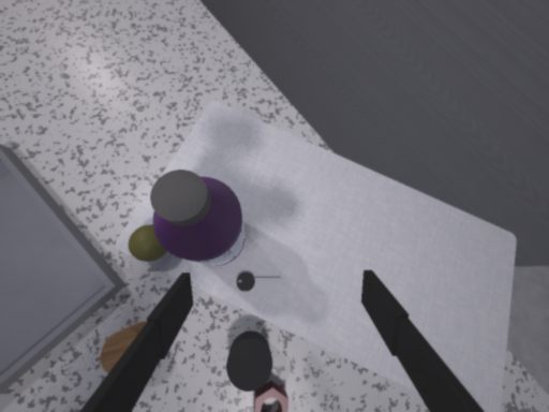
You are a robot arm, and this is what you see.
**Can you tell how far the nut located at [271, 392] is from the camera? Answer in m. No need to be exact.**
0.22

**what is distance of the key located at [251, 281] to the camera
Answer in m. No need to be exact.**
0.26

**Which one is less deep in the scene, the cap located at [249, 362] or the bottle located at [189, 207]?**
bottle

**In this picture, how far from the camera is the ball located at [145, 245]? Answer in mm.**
227

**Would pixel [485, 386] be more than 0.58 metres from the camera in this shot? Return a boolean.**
False

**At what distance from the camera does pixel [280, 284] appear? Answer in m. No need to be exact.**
0.27

